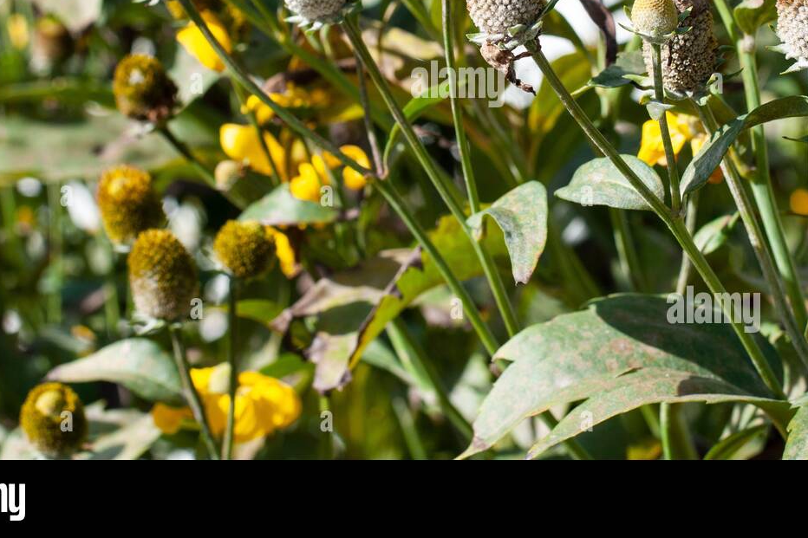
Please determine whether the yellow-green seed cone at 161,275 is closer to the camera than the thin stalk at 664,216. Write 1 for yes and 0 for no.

0

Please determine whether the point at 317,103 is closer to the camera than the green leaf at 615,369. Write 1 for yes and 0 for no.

0

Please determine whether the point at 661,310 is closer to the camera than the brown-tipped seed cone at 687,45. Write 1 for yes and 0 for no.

0

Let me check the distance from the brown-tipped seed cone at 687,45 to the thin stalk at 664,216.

Estimated: 31 mm.

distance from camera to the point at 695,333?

Estimated at 374 mm.

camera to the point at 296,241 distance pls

Somewhere near 421 mm.

